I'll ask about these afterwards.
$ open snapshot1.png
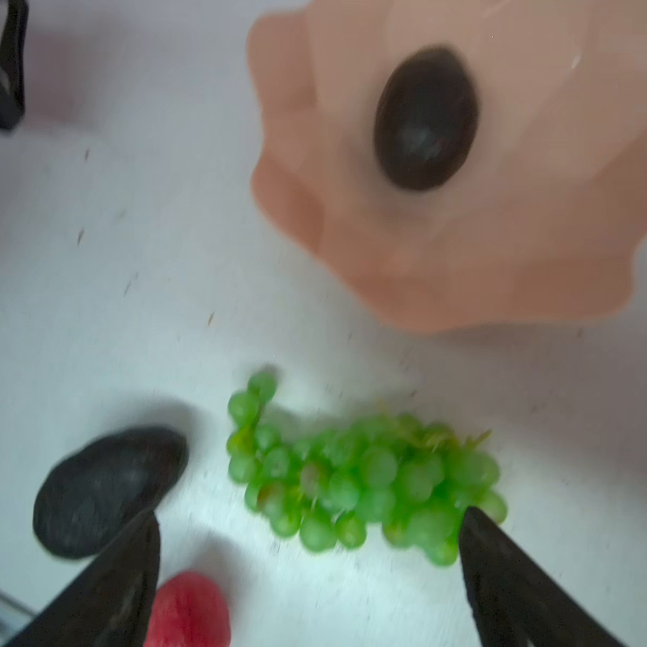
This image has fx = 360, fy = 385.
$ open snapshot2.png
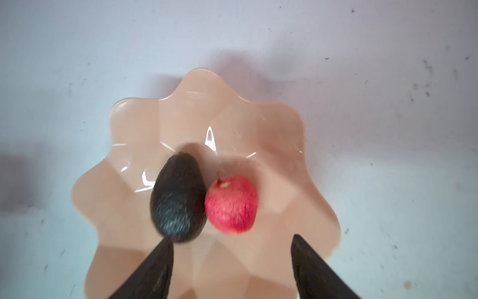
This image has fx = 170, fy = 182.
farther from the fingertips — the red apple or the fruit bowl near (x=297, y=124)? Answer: fruit bowl
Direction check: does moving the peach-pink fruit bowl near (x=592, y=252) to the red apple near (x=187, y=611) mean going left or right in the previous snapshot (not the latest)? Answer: left
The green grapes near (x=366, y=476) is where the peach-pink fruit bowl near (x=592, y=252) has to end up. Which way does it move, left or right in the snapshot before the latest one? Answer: left
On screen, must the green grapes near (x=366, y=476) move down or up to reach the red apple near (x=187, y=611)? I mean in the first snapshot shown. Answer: down
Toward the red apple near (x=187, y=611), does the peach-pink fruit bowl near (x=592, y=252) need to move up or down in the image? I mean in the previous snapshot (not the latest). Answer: down
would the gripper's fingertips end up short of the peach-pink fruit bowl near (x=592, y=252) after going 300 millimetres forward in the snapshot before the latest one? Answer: nope
